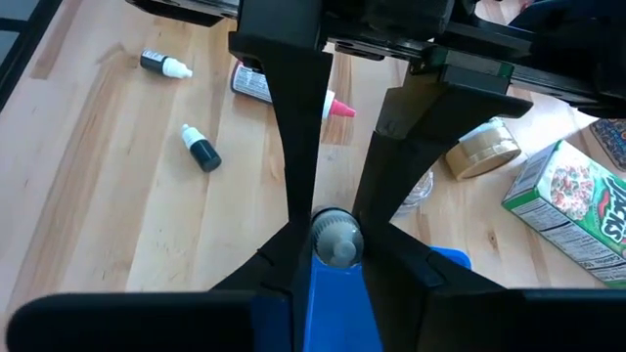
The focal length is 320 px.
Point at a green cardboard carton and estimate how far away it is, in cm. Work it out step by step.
Position in the image: (562, 199)
Endpoints: (558, 248), (614, 174)
Size in the image = √((614 − 558)² + (248 − 174)²) = 93 px
Actual size ≈ 8.3 cm
Distance from the camera = focal length × actual size ÷ size in the image = 320 × 8.3 ÷ 93 = 28.6 cm
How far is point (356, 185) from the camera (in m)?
0.294
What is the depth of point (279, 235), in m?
0.085
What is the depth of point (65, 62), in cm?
30.7
